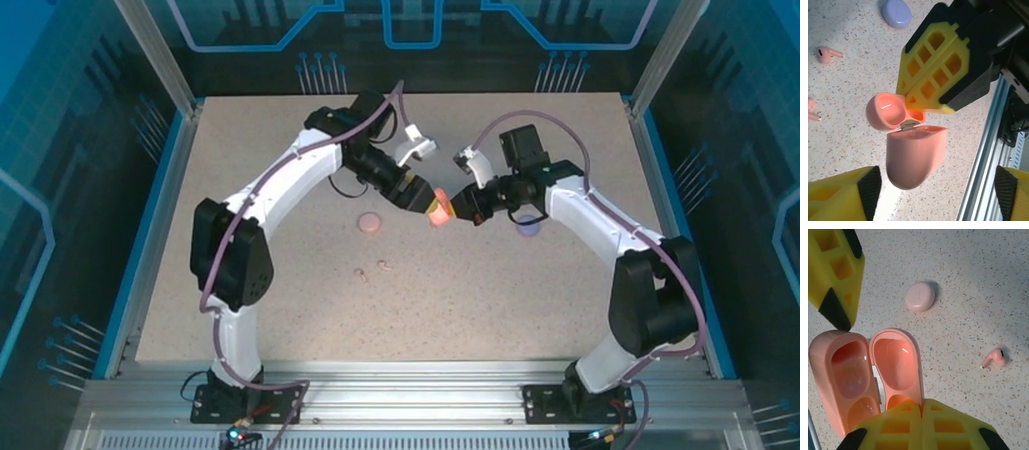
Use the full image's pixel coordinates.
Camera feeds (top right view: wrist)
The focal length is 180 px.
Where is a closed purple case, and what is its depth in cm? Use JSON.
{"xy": [897, 11], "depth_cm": 28.9}
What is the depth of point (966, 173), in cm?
36.3
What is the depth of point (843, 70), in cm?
24.9
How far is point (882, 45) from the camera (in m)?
0.288
